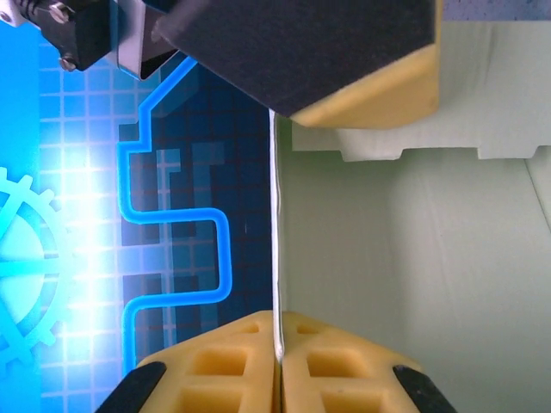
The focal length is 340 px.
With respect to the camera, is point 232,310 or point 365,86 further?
point 232,310

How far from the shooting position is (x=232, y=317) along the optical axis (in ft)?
1.53

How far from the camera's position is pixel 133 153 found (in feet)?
1.57

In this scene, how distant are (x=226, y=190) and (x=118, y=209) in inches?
6.09

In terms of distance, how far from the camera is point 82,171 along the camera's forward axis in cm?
47.2

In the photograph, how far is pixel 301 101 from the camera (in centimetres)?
7.6

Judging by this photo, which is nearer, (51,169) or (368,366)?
(368,366)

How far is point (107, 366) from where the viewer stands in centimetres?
45.1

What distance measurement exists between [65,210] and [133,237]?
104 mm

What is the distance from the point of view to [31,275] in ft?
1.49

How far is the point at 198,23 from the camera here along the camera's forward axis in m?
0.07

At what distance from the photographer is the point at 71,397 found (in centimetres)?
44.4

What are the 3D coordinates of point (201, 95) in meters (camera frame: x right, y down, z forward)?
(-0.110, -0.162, 0.492)

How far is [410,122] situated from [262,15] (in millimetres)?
54

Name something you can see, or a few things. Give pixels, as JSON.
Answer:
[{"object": "pale green paper box", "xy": [413, 259]}]

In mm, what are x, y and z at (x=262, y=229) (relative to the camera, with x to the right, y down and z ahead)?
(-19, 33, 479)

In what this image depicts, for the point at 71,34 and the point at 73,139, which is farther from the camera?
the point at 73,139

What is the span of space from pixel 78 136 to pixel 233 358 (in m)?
0.51
